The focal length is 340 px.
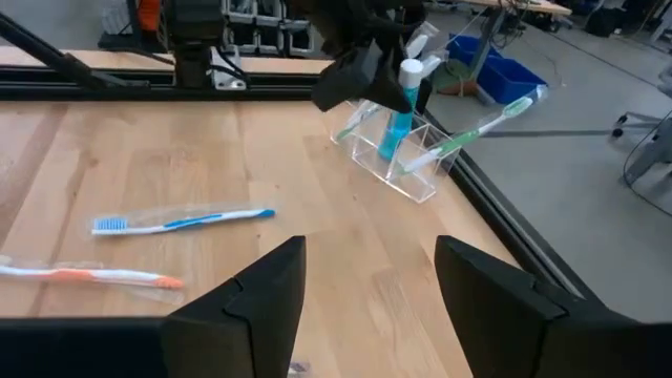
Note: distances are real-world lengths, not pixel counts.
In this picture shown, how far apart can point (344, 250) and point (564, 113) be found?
10.941 ft

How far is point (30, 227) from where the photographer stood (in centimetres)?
33.5

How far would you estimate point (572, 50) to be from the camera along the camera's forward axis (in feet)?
14.412

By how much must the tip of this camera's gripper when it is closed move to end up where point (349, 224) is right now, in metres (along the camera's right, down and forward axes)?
(0.003, 0.019, 0.300)

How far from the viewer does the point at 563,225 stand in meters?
1.824

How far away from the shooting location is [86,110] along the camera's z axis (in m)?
0.488

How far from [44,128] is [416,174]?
50.7cm

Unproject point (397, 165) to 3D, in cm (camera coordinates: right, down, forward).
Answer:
(8.6, -3.9, 48.6)

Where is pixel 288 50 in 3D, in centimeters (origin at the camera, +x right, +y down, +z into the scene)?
(-38.9, -111.3, 265.4)

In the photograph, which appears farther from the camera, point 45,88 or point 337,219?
point 45,88

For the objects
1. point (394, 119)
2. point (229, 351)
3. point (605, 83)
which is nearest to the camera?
point (229, 351)

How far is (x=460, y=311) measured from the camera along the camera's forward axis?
8.8 centimetres

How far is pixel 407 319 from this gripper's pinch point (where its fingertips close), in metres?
0.250

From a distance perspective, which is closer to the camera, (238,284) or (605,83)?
(238,284)

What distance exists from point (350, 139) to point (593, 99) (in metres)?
3.862

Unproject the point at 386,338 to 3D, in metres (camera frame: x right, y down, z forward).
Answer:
(0.045, 0.134, 0.311)

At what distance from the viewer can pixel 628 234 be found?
72.60 inches

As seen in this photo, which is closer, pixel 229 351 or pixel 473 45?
pixel 229 351

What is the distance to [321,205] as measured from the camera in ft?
1.397

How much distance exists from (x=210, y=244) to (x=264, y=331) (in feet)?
1.034

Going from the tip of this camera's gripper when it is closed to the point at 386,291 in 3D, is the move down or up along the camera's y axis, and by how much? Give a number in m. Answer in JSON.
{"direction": "down", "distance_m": 0.083}

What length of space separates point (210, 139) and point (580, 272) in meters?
1.782

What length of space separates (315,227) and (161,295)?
171 millimetres

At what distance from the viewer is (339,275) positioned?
354 mm

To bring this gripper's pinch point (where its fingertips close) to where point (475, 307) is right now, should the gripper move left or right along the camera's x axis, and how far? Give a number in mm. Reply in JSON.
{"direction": "right", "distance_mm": 22}

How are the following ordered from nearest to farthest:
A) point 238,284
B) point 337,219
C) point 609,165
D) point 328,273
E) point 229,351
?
1. point 229,351
2. point 238,284
3. point 328,273
4. point 337,219
5. point 609,165

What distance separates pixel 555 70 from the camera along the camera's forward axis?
149.58 inches
